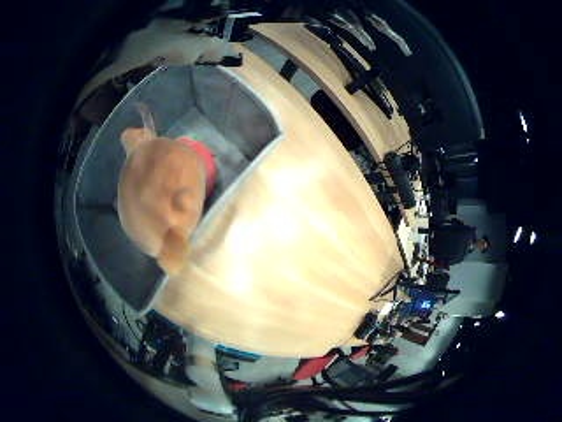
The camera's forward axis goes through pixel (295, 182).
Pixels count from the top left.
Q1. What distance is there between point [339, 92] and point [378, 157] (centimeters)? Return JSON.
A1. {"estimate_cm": 27.5}

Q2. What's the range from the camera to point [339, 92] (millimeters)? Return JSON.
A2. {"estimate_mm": 363}

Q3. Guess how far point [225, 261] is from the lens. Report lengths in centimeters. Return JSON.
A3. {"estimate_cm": 24.8}

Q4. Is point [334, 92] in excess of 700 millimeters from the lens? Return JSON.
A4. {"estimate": false}

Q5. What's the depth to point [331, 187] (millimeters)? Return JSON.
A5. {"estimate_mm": 393}

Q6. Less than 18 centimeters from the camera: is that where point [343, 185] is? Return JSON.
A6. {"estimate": false}

